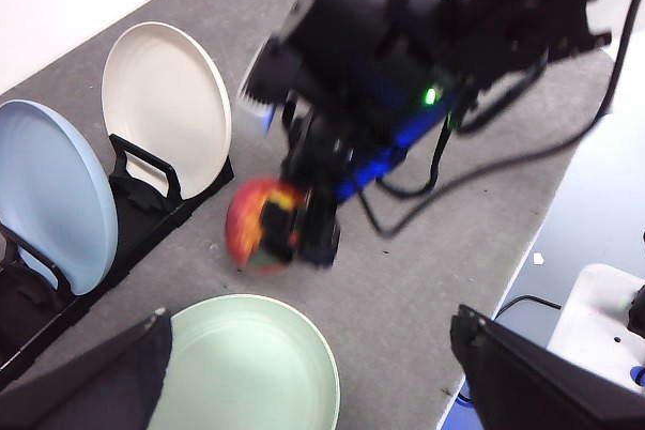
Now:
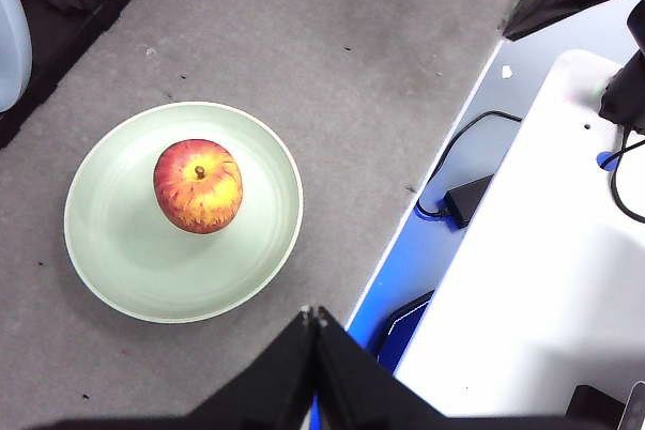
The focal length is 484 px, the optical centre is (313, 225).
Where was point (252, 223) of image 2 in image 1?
[289, 416]
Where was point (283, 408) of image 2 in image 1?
on the gripper
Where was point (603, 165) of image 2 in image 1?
[637, 379]
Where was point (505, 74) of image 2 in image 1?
[536, 260]
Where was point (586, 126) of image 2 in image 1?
[616, 339]
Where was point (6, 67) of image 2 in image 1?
[91, 259]
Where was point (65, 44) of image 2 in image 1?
[143, 238]
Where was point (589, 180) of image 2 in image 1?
hidden
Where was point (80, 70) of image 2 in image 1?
[151, 259]
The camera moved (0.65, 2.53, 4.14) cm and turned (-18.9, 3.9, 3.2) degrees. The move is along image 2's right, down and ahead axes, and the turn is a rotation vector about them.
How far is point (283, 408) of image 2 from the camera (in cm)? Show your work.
Match in image 1: it moves with the camera, so can't triangulate
Estimated depth ≈ 8.4 cm
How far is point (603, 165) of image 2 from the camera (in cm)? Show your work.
Match in image 1: (637, 379)
Lens distortion: small
Corrected for the turn = (637, 379) rotated by (18.9, -3.9, -3.2) degrees = (583, 196)
Parallax in y = 196 − 165 = 31 px
Pixels from centre = 196 − 225 = -29 px
Depth = (focal length × move down − pixels from centre × move ahead) / parallax = (484 × 2.53 − (-29) × 4.14) / 31 = (1224.52 − (-120.06)) / 31 = 1344.58 / 31 = 43.4 cm
